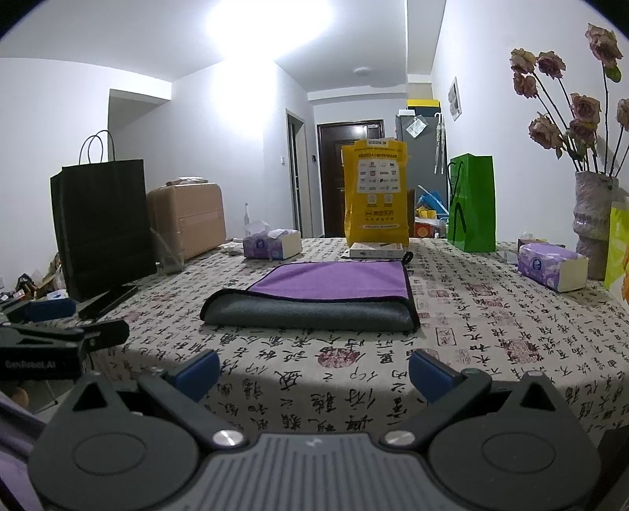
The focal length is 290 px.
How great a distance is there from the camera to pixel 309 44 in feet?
8.600

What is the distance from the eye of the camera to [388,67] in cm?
320.6

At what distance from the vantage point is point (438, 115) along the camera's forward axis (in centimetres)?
274.5

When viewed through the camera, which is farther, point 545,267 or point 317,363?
point 545,267

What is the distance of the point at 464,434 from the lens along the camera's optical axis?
52mm

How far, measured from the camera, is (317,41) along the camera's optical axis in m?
2.547

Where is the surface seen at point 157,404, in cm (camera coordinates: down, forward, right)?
(3.3, 6.7, -4.3)

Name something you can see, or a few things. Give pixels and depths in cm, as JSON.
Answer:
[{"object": "flat box", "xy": [377, 249], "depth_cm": 69.5}, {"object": "yellow bag", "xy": [375, 193], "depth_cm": 75.4}]

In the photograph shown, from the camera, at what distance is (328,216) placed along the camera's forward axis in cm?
506.9

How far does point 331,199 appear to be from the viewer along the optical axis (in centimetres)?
499.3

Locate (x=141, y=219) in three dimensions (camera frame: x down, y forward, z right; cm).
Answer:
(-17.4, 66.8, -46.0)

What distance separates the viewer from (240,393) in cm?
28.6

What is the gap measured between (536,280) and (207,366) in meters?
0.591

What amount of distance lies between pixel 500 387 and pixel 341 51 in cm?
405.5

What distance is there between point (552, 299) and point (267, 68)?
3.839 m

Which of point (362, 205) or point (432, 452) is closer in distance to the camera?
point (432, 452)

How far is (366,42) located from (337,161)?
2.355 metres

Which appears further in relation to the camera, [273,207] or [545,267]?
[273,207]
